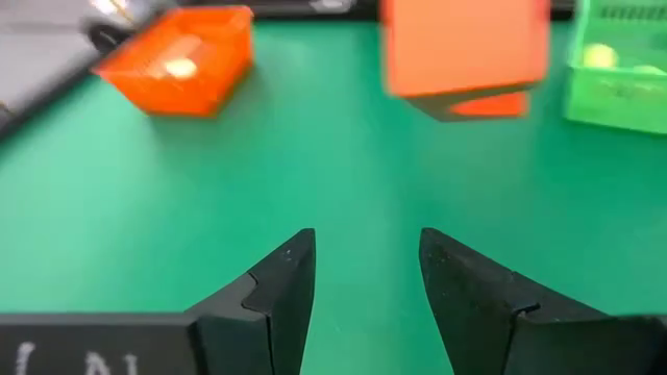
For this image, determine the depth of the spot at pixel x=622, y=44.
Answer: 33.2 centimeters.
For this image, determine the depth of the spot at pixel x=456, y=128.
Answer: 30.7 centimeters.
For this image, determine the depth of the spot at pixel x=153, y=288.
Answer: 23.6 centimeters.
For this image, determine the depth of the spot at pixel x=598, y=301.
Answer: 19.5 centimeters.
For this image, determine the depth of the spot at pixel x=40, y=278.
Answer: 25.1 centimeters.
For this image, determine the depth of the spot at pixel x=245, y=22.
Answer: 40.1 centimeters.
